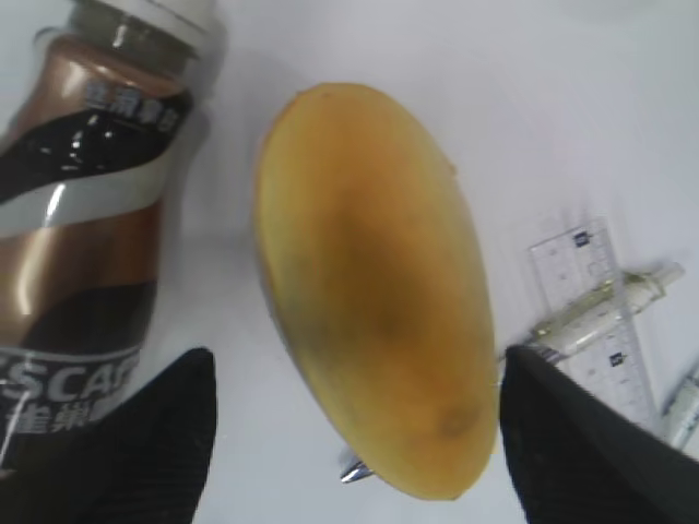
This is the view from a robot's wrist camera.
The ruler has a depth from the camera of 0.194 meters.
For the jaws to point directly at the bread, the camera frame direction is up.
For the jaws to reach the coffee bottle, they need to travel 0.062 meters to the left, 0.036 meters up and 0.018 meters forward.
